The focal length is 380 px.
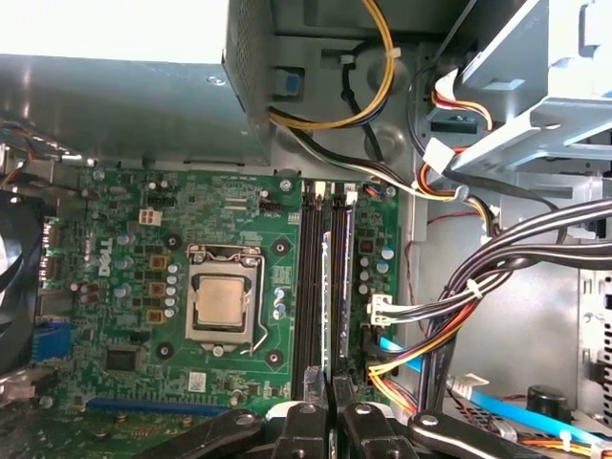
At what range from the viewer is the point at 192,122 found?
0.615 feet

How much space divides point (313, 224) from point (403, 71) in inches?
5.29

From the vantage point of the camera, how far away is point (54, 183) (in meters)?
0.239

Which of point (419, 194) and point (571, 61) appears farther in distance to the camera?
point (419, 194)

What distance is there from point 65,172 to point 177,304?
4.57 inches

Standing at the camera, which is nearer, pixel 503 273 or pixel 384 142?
pixel 503 273

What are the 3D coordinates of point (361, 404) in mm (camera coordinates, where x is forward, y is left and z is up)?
(109, -16, -49)

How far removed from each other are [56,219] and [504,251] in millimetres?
289

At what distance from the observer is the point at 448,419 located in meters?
0.101

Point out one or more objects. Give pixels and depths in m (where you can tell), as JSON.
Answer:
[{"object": "slot rails", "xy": [308, 288], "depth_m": 0.257}, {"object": "ram", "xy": [327, 306]}]

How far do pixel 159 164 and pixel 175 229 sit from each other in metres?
0.051

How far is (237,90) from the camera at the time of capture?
15.0 centimetres

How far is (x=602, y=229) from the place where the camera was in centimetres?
27.0

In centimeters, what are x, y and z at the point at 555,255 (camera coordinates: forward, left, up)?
(18.1, -12.1, -1.0)

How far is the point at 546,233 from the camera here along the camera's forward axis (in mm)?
201

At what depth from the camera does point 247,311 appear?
256 millimetres

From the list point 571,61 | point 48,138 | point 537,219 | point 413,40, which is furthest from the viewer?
point 413,40

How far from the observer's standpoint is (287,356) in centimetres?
25.9
